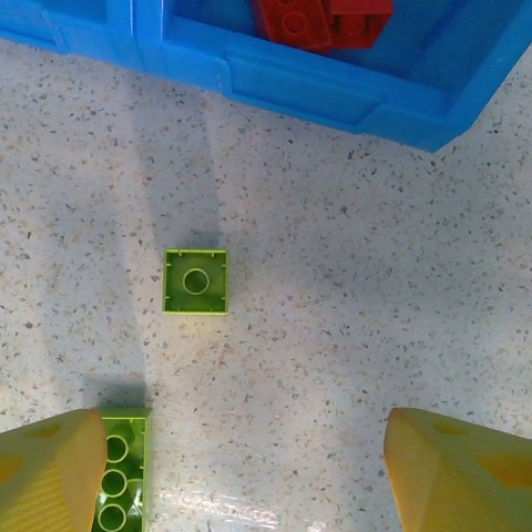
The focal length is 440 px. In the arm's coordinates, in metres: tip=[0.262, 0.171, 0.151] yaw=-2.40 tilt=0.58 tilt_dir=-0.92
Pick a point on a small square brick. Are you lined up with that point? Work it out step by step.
Small square brick: pixel (195, 280)
Where the gripper would land: (229, 365)
Offset right in the picture ≈ -0.017 m
Offset up in the picture ≈ 0.044 m
Picture right, in the arm's axes = (cos(yaw), sin(yaw)) = (cos(-2.40), sin(-2.40)) = (-0.737, -0.675)
Picture up, in the arm's axes = (-sin(yaw), cos(yaw)) = (0.675, -0.737)
Move = offset right · picture right + offset up · picture up = -0.017 · (-0.737, -0.675) + 0.044 · (0.675, -0.737) = (0.042, -0.021) m
New position = tip + move = (0.262, 0.171) + (0.042, -0.021) = (0.304, 0.150) m
Distance to move = √(0.042² + (-0.021)²) = 0.047 m
Lined up (within 0.02 m)? 0.047 ≥ 0.02, so no
